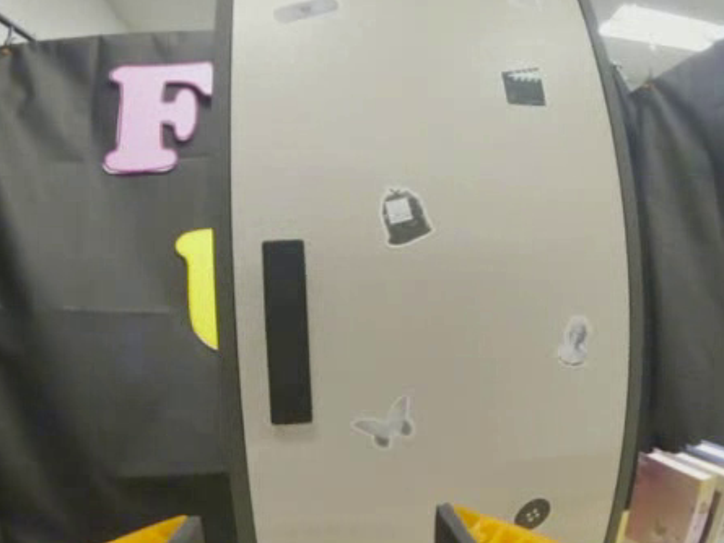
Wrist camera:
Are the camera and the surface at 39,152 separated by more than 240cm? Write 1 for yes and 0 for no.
0
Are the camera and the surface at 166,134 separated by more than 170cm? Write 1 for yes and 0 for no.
0
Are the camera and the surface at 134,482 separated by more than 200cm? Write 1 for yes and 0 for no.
0
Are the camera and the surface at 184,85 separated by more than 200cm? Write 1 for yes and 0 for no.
0
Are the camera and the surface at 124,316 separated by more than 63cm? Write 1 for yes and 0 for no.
1
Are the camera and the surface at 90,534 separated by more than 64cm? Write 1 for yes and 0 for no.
1
